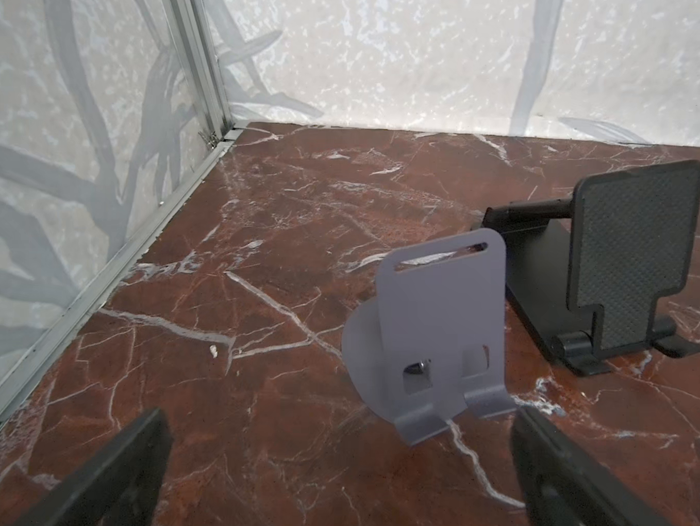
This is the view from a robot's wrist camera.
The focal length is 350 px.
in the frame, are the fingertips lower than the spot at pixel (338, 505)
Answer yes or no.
No.
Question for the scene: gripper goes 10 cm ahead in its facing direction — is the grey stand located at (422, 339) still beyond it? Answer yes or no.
No
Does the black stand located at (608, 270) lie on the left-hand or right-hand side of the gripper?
Relative to the gripper, the black stand located at (608, 270) is on the right.
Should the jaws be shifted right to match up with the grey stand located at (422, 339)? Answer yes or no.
Yes
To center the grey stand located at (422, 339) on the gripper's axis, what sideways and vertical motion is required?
In the tool frame, pointing the fingers straight at the grey stand located at (422, 339) calls for a shift of 38 mm to the right and 21 mm down.
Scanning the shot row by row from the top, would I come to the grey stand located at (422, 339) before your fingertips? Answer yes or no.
Yes.
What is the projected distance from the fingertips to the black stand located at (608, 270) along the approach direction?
Along the tool axis, the black stand located at (608, 270) sits beyond the tool tip by 86 mm.
